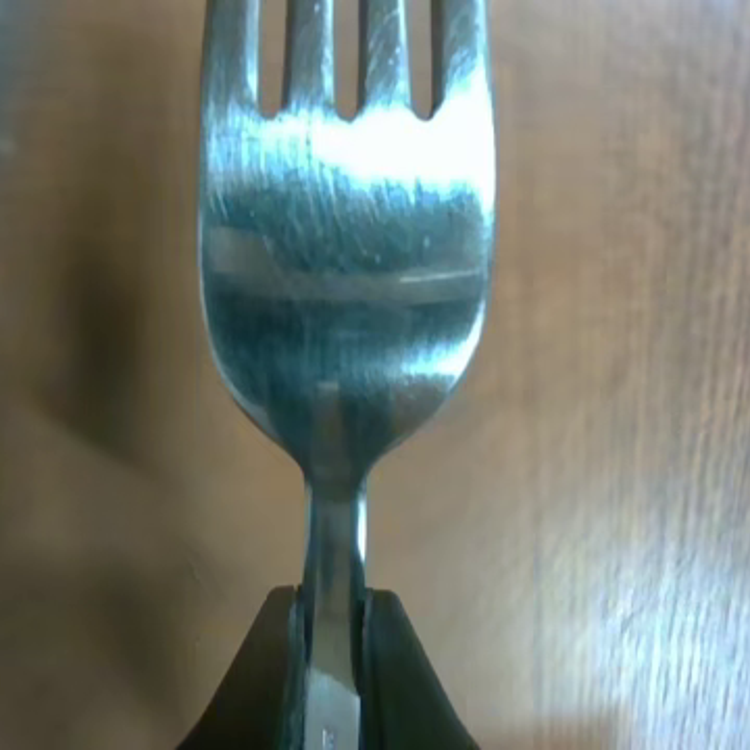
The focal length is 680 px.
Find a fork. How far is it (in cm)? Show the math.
Position in the image: (344, 201)
Edge pixels: (223, 375), (461, 375)
Size in pixels = 461 - 223 = 238 px
True size ~ 2.8 cm
Depth = focal length * true size / size in pixels = 680 * 2.8 / 238 = 8.0 cm
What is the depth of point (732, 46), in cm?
10.5
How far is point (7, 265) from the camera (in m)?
0.11
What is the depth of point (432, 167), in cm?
7.5
